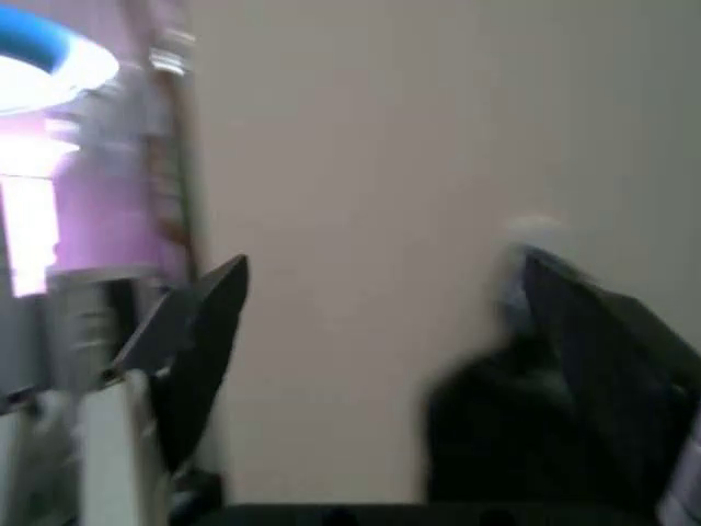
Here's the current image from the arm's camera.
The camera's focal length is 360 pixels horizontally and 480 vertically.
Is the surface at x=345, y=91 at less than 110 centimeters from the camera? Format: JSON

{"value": true}

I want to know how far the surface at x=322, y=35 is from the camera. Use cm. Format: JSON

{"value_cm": 53.8}

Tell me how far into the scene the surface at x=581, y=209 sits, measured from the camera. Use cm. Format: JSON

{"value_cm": 34.4}

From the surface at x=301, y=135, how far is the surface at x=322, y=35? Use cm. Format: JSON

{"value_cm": 11.6}

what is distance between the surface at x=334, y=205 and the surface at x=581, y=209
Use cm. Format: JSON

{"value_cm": 31.4}

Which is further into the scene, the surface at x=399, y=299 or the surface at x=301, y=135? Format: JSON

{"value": "surface at x=301, y=135"}

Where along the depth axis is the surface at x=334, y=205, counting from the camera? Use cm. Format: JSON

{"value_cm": 53.5}

